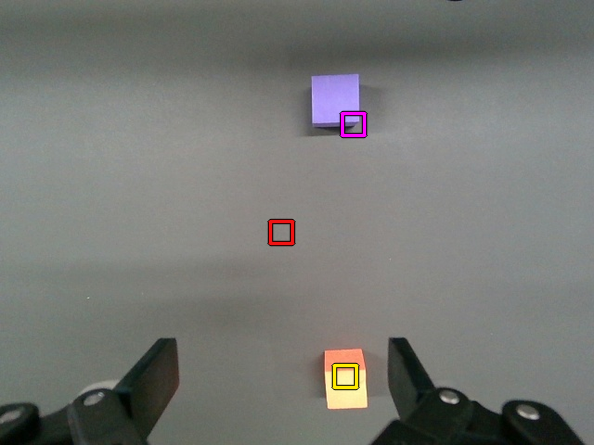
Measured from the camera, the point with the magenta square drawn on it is 50.5 cm away.
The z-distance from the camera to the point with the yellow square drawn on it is 53.7 cm.
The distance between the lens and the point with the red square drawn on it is 56.2 cm.
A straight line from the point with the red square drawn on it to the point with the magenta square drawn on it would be 19.3 cm long.
